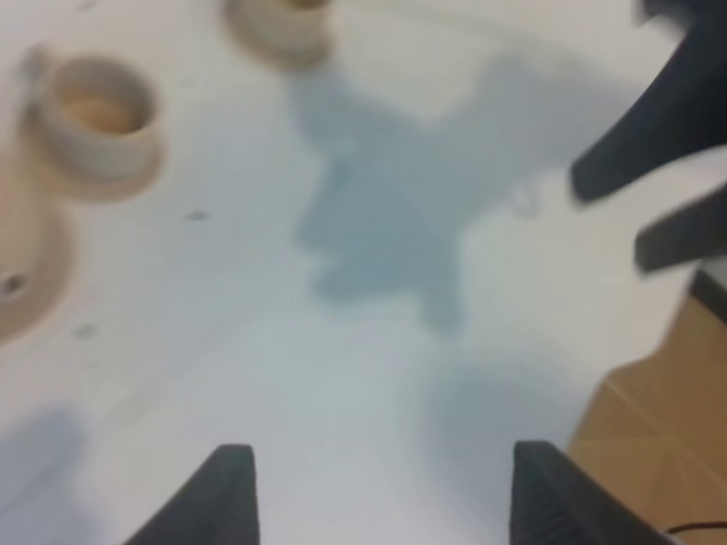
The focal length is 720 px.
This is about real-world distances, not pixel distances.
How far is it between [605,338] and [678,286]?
0.086 metres

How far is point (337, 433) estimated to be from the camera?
1.195ft

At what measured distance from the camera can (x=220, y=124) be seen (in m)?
0.411

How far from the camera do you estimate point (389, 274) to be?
0.416m

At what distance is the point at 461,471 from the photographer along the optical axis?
384 mm

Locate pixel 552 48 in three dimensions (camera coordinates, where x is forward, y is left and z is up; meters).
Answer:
(0.562, -0.146, 0.173)

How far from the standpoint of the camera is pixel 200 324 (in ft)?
1.173

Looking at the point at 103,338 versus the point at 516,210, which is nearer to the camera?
the point at 103,338

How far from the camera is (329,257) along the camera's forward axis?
1.323ft

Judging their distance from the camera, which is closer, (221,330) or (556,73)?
(221,330)

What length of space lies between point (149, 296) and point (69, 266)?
39 millimetres

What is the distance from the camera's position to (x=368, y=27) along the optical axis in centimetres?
49.2

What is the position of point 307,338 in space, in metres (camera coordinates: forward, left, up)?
(0.377, 0.030, -0.035)

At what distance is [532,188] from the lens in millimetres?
495

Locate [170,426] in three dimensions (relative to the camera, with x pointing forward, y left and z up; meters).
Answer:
(0.333, 0.089, -0.071)

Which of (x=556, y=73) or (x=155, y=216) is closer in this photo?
(x=155, y=216)

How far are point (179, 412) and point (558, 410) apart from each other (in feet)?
0.722

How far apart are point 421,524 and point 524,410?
0.096 meters

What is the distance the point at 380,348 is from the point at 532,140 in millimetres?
212

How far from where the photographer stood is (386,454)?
371mm

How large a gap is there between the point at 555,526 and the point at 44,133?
0.339 metres
